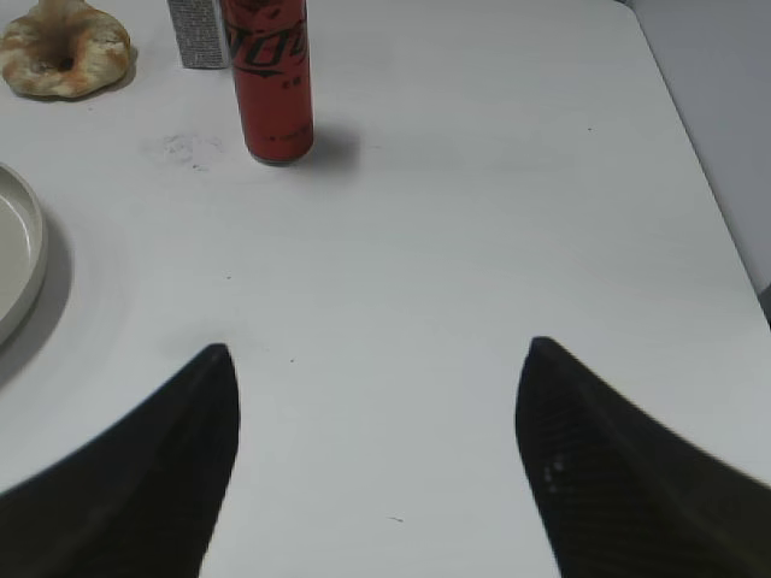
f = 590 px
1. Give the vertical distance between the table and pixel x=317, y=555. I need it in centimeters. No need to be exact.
0 centimetres.
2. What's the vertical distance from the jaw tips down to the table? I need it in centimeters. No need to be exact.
22 centimetres.
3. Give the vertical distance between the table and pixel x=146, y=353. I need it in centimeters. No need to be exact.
0 centimetres.
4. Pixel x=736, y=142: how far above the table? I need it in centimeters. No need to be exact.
3 centimetres.
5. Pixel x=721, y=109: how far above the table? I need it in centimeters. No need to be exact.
4 centimetres.
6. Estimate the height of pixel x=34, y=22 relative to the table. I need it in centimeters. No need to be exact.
4 centimetres.
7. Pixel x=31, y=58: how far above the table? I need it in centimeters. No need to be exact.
3 centimetres.
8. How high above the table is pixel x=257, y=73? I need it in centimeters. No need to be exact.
8 centimetres.
